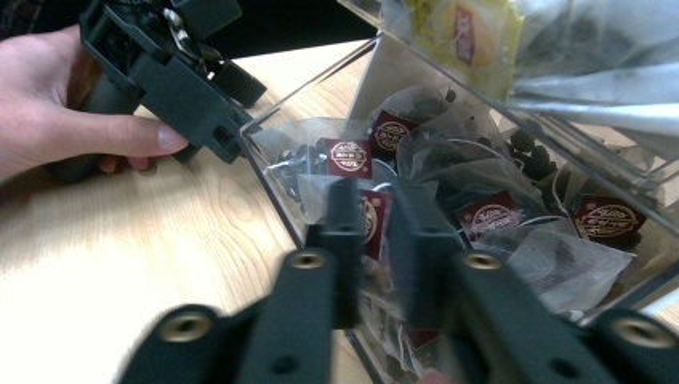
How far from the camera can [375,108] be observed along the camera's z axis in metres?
0.173

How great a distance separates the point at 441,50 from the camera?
0.087 m

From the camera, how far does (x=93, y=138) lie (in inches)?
6.94

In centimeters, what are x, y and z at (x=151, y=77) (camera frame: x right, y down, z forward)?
(-8.9, -5.5, 16.5)

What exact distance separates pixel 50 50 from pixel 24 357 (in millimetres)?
149

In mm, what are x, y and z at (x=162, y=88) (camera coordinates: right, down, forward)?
(-85, -51, 168)

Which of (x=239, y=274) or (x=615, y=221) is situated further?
(x=239, y=274)

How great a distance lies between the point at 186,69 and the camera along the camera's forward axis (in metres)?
0.165

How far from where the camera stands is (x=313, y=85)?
0.337m

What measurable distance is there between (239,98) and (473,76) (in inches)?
9.18

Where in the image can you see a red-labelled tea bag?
(372,216)

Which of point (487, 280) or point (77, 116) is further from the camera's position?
point (77, 116)

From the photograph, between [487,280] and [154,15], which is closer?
[487,280]

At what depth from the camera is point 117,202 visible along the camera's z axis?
0.210 m

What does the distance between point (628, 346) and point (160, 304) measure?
0.589 feet

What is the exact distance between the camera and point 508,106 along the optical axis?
76 millimetres

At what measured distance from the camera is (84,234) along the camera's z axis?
0.192 meters

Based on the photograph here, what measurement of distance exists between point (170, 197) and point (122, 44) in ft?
0.304
